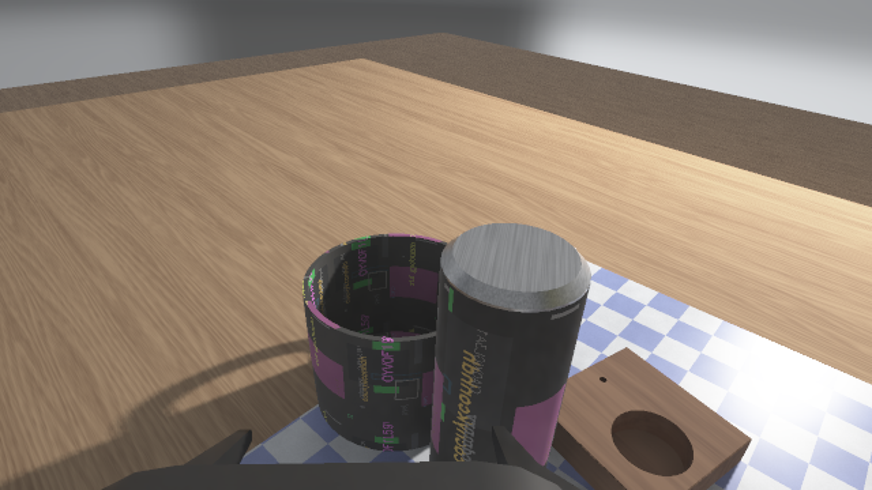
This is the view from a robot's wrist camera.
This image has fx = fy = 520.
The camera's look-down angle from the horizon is 31°.
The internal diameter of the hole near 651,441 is 3.9 cm.
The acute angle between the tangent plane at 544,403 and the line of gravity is 0°.
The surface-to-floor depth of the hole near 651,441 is 1.5 cm.
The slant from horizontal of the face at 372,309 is 88°.
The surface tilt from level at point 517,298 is 44°.
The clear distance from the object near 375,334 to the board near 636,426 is 3.1 cm.
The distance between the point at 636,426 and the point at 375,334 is 16.3 cm.
